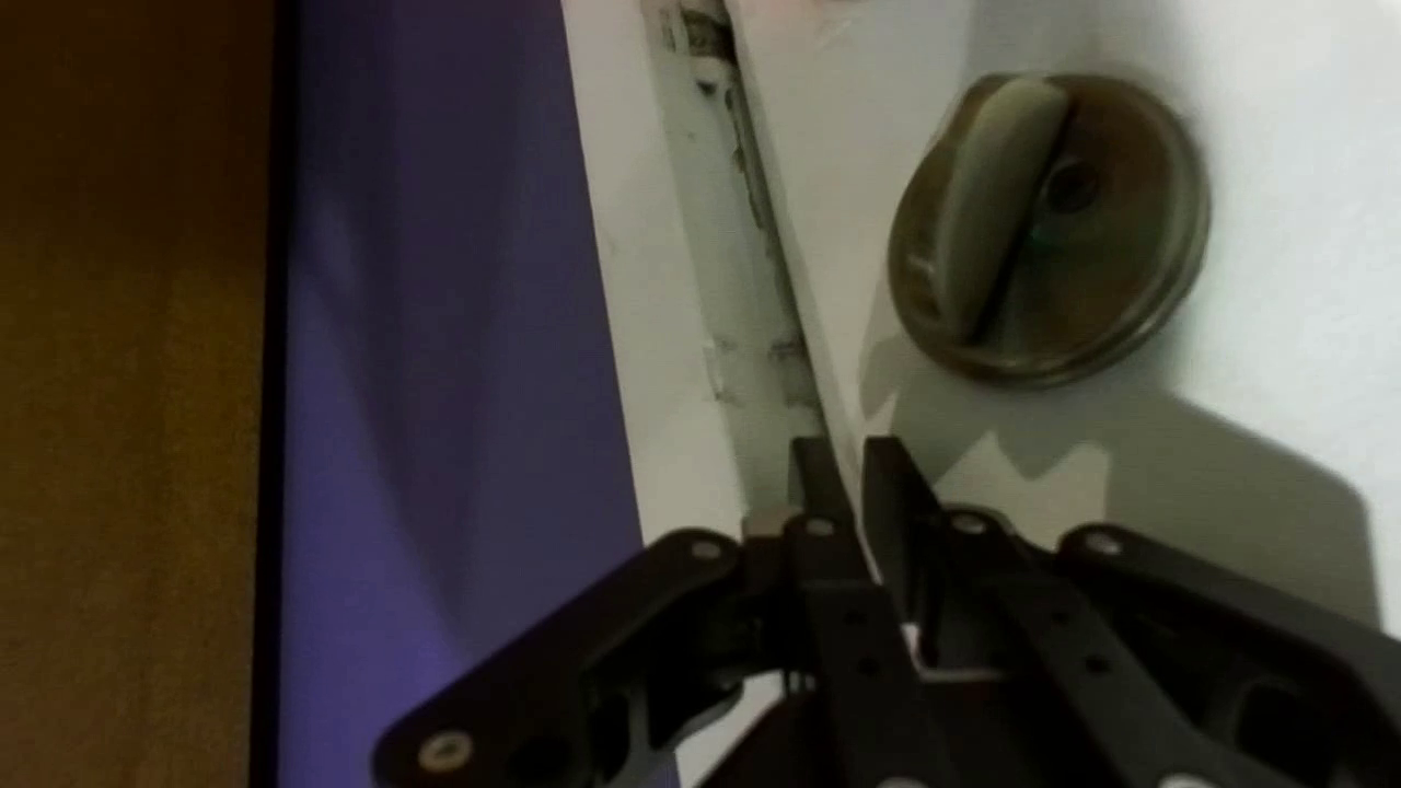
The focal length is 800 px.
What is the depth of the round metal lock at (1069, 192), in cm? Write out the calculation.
Real size ~ 6.1 cm
Opposite edges: (983, 379), (1122, 78)
Size in the image = sqrt((1122 - 983)**2 + (379 - 78)**2) = 332 px
Depth = focal length * real size / size in the image = 800 * 6.1 / 332 = 14.7 cm
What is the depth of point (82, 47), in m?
0.485
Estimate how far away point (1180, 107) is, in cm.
15.1
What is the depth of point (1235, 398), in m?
0.136
